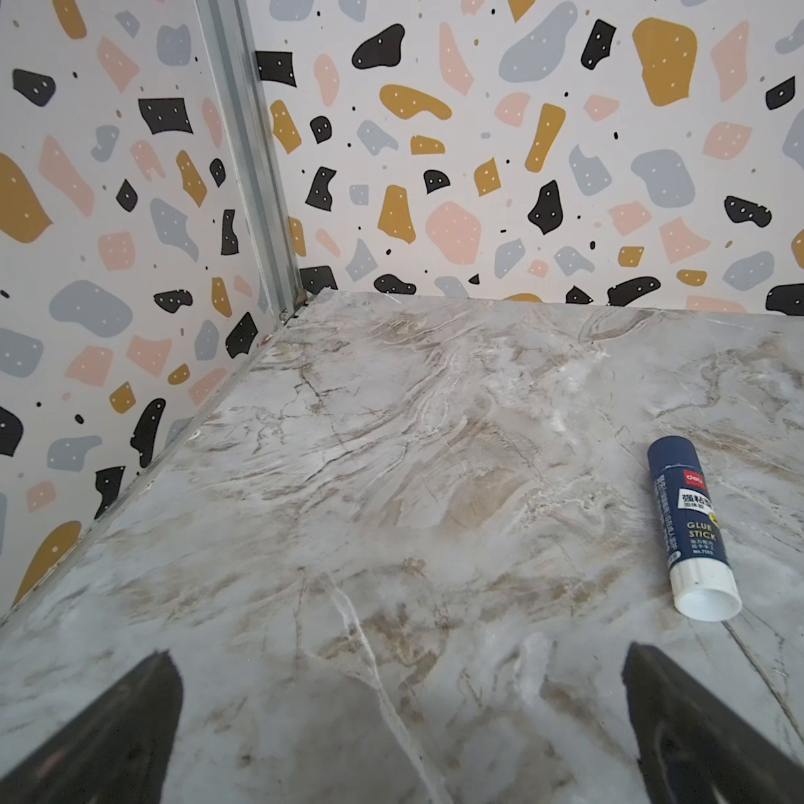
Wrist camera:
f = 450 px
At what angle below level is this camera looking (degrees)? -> 36°
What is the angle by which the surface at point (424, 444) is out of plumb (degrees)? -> 90°
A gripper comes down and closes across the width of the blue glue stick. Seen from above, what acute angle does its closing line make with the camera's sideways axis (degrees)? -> 14°
